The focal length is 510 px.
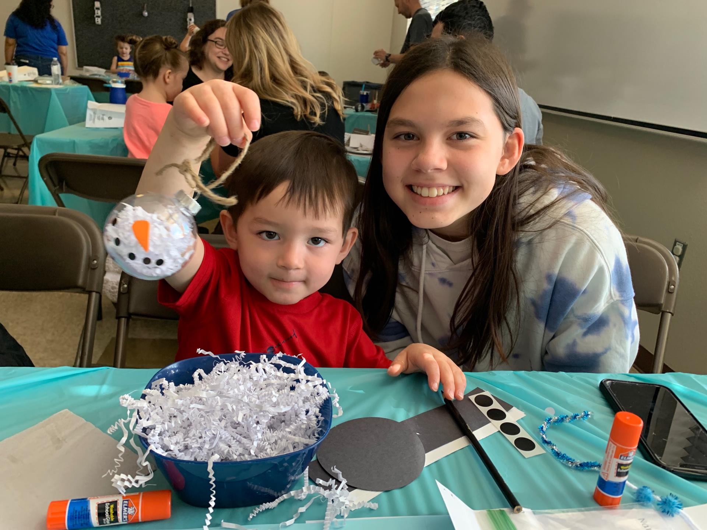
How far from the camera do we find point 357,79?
281 inches

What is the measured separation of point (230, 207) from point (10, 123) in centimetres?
415

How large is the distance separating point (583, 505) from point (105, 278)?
1.59 m

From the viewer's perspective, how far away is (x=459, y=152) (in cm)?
99

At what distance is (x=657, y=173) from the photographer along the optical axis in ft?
8.01

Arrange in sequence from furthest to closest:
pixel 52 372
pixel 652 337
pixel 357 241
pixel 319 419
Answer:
pixel 652 337 > pixel 357 241 > pixel 52 372 > pixel 319 419

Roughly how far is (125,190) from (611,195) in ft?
7.96

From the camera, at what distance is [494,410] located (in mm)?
753

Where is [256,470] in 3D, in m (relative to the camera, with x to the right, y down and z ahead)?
(-0.10, 0.21, 0.51)

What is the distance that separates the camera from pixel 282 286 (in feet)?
3.15

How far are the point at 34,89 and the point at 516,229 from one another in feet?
13.6

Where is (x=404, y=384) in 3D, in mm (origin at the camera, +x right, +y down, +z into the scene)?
(81, 190, 815)

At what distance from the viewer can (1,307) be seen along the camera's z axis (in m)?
2.54

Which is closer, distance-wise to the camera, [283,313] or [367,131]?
[283,313]

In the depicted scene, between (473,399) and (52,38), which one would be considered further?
(52,38)

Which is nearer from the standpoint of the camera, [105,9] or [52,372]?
[52,372]

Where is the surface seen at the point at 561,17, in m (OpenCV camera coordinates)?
(1.35, -1.61, 3.32)

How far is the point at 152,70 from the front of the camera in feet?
9.32

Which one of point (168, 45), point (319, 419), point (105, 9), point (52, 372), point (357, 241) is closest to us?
point (319, 419)

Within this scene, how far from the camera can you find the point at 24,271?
3.78 feet

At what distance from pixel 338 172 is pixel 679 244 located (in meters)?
1.96

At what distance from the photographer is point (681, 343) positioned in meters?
2.26

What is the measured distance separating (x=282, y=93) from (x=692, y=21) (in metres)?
1.76
